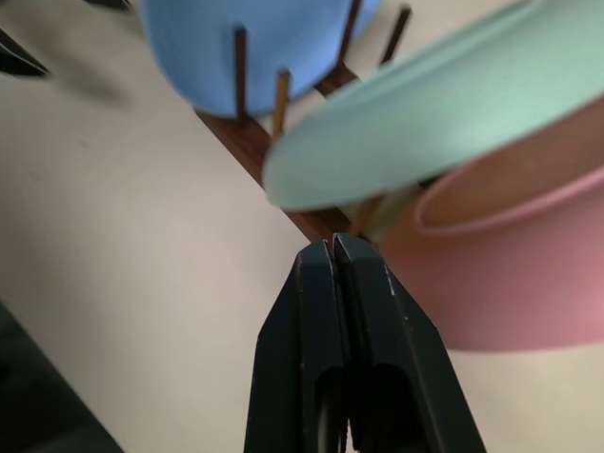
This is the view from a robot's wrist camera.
Question: Can you tell how far the surface at x=218, y=254 is from the camera?
Answer: 250 mm.

Question: Can you tell how far the surface at x=139, y=222 is from the camera?
Answer: 251 mm.

Question: Can you tell how far the surface at x=174, y=411 is from the camera?
Answer: 209 mm.

Question: Can you tell how far the surface at x=99, y=305 is from the camera?
Answer: 226 mm.

Question: Can you tell how far the surface at x=203, y=201 is from the camera?
Answer: 266 mm.

Question: Can you tell how far the surface at x=513, y=93 is from the camera?
Answer: 92 mm.

Question: distance camera the surface at x=547, y=423
Answer: 227 mm.

Question: Find the distance between the surface at x=203, y=201 and the surface at x=99, y=305.
Answer: 94 mm.

